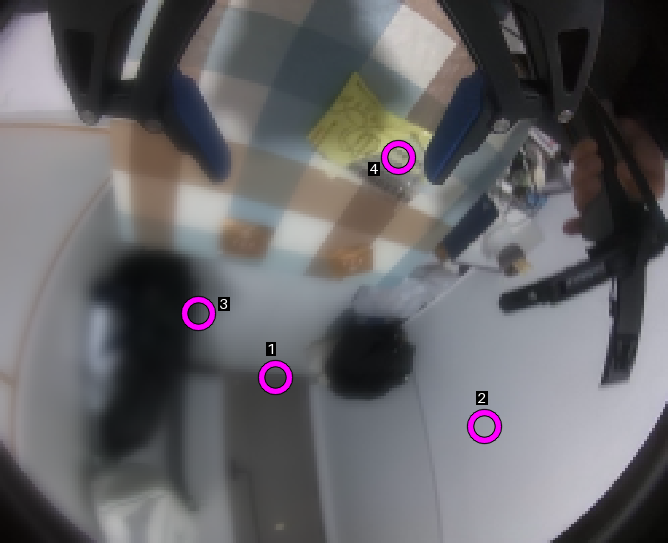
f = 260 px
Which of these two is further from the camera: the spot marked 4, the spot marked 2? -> spot marked 2
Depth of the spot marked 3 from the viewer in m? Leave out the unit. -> 1.250
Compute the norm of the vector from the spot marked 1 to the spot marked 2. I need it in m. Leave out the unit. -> 1.969
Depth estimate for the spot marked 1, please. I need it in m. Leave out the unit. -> 2.334
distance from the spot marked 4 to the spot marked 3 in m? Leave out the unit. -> 1.343
